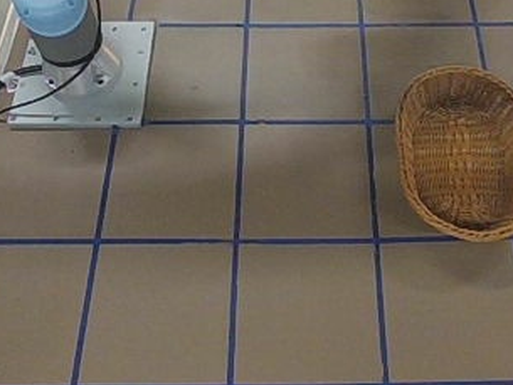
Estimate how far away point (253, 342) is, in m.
0.98
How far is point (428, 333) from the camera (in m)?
0.98
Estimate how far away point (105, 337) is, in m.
0.98
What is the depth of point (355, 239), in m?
1.06
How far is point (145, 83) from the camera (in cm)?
122.1
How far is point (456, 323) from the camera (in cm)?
98.8
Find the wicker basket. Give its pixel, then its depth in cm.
(471, 168), 111.1 cm
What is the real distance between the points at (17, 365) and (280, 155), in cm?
54.8
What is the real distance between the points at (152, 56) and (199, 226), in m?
0.39
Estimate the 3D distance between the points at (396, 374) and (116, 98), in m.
0.71
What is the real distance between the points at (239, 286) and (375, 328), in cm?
23.2
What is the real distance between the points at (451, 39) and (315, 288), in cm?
59.4
